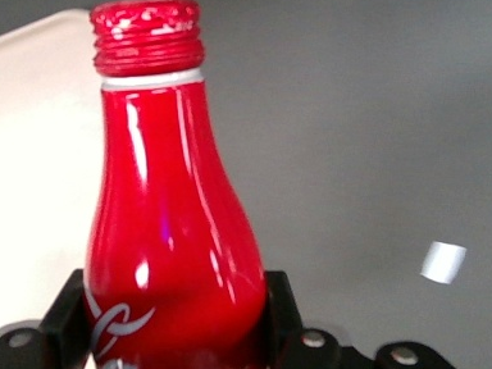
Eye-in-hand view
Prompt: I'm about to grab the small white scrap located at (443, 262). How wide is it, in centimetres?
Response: 2.5 cm

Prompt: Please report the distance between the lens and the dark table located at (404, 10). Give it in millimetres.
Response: 322 mm

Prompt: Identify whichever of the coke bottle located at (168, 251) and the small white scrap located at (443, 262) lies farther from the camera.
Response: The small white scrap

